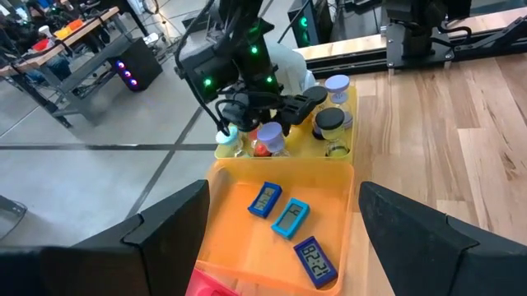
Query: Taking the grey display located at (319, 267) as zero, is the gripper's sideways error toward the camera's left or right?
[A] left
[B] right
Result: [A]
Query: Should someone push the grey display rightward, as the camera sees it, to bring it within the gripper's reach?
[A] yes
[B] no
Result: [B]
